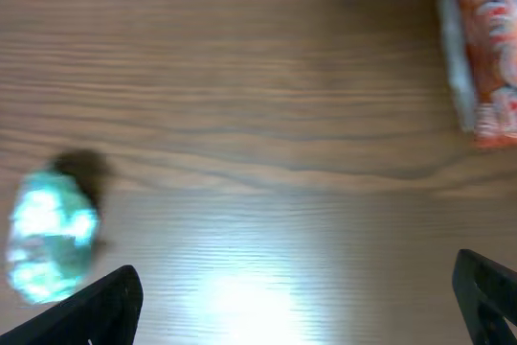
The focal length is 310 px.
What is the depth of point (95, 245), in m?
0.283
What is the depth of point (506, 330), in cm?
8.0
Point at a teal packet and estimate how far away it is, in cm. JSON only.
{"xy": [50, 239], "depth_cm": 24.9}
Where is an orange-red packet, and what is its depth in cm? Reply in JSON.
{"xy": [515, 57], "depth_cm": 21.6}
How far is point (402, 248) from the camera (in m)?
0.273
